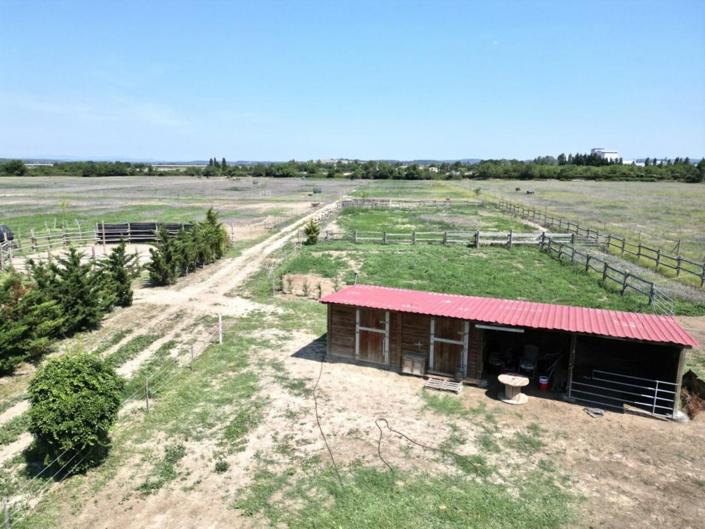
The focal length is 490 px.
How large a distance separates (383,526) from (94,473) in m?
6.33

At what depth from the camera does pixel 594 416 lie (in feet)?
43.0

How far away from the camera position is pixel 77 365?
10.8 meters

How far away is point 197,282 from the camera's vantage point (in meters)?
27.4

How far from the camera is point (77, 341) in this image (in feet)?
60.1

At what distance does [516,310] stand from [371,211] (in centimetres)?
4553

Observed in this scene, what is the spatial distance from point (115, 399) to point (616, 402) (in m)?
13.3

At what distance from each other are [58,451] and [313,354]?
854 cm

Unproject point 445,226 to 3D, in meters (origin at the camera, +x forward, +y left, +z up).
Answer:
(47.09, -8.95, 3.67)

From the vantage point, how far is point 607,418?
13.0 m

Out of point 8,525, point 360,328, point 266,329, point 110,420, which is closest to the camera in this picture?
point 8,525

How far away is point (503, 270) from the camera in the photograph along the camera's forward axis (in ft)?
93.0

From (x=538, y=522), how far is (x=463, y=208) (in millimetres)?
58083

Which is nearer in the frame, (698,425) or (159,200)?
(698,425)

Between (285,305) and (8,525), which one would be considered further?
(285,305)

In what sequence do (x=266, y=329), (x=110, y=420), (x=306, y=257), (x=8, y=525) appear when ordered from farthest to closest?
(x=306, y=257)
(x=266, y=329)
(x=110, y=420)
(x=8, y=525)

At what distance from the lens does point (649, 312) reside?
818 inches

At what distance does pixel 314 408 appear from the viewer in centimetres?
1343

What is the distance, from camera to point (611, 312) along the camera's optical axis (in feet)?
51.8

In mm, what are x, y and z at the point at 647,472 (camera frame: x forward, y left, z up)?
(10547, -6388, -4509)

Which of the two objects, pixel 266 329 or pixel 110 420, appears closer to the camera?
pixel 110 420

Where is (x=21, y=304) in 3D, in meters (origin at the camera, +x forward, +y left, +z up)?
(16.25, 11.04, -1.34)

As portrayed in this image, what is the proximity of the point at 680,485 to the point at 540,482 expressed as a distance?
2.88 meters
